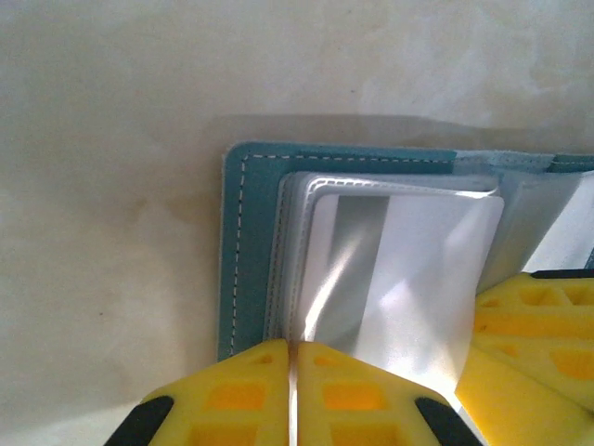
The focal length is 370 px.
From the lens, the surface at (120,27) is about sixty-two millimetres away.
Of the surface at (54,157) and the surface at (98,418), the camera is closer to the surface at (54,157).
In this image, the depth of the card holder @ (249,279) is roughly eighty-seven millimetres.
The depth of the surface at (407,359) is one hundred twelve millimetres.
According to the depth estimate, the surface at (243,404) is seventy-one millimetres from the camera.
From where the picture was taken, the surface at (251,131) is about seventy-eight millimetres away.
